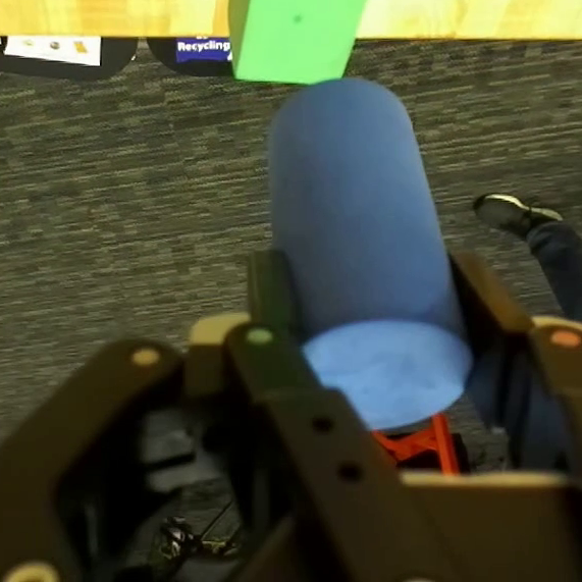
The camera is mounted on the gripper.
### Please work out how wide the blue cylinder is. Answer in centimetres.
3 centimetres or so.

### Give me the depth of the blue cylinder. Answer in centimetres.
Depth: 16 centimetres.

### Length of the blue cylinder? Answer in centimetres.
Around 8 centimetres, longest side.

